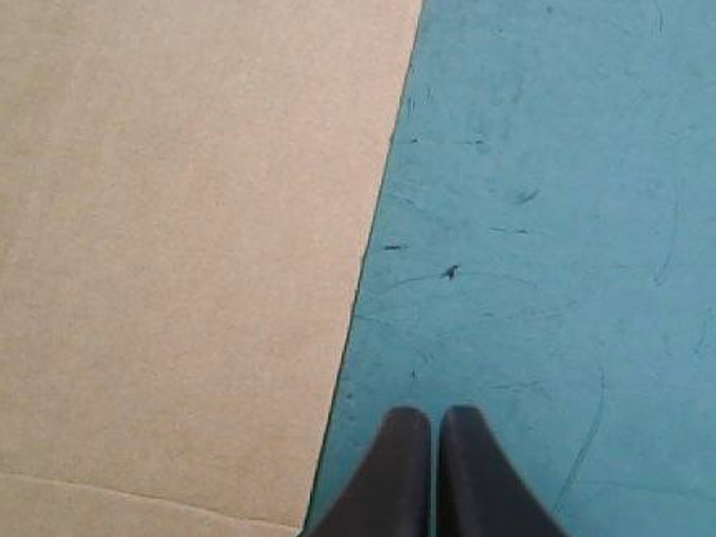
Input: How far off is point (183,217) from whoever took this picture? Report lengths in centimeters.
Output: About 25.1 cm from the camera.
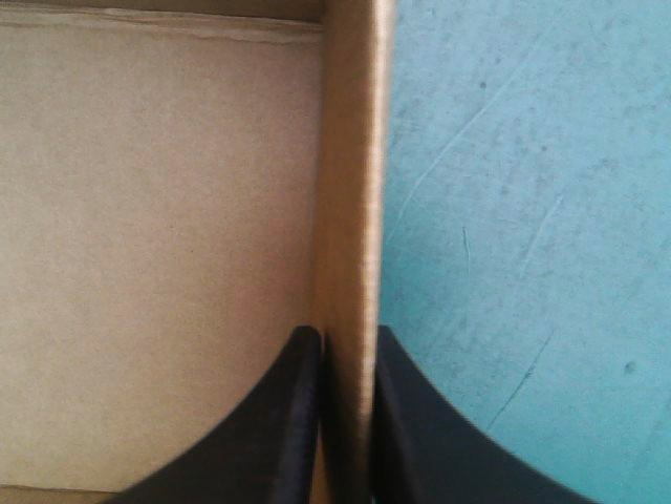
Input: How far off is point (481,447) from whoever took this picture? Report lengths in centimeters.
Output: About 7.3 cm from the camera.
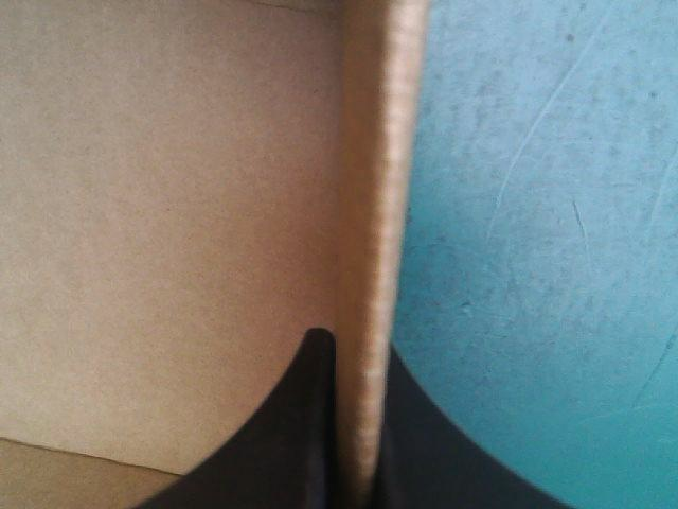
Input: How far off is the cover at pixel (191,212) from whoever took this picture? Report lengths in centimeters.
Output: About 17.8 cm from the camera.
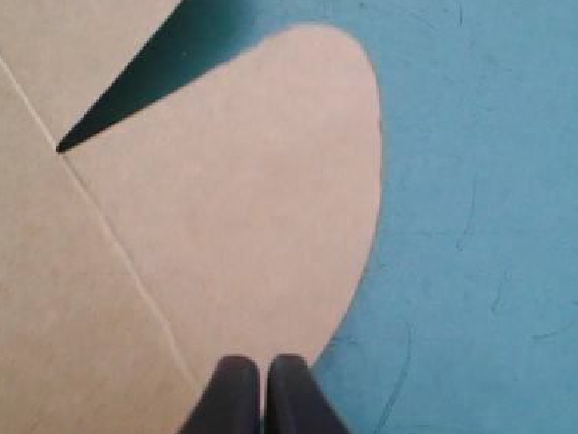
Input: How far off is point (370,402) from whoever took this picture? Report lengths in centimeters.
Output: About 23.4 cm from the camera.
